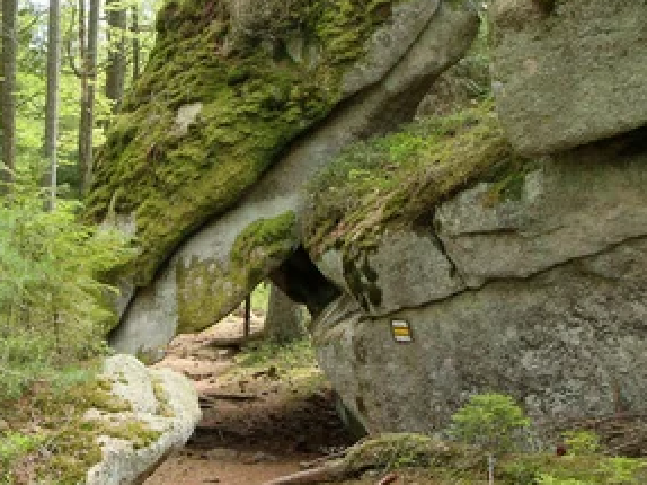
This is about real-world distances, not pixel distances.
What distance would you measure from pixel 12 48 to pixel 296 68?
7.08m

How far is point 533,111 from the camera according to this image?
275 inches

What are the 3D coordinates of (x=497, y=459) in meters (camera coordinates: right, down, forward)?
(1.35, 1.73, 6.83)

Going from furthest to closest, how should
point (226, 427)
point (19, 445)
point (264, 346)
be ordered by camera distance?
point (264, 346) → point (226, 427) → point (19, 445)

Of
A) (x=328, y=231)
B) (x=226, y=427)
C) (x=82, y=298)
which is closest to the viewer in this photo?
(x=82, y=298)

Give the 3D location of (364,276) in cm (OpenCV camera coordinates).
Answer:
(37, 33, 819)

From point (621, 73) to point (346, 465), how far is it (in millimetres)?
3978

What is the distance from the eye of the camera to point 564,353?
7.33 metres

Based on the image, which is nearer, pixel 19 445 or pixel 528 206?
pixel 19 445

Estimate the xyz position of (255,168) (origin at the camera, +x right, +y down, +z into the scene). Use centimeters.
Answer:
(-81, -88, 961)

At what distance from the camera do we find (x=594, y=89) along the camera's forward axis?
22.1 feet

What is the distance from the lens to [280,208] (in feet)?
31.4

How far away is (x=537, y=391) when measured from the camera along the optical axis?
7.41 metres

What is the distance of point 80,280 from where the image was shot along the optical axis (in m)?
6.25

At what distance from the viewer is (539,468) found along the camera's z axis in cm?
643

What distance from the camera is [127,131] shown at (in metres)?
10.9

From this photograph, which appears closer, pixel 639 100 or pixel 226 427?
pixel 639 100

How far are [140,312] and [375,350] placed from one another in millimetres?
3033

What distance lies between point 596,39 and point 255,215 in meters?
4.25

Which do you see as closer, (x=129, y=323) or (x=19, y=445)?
(x=19, y=445)

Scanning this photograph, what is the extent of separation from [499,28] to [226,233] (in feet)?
12.8

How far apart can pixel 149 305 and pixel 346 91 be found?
3421 millimetres

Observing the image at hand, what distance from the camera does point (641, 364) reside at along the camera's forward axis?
704 cm
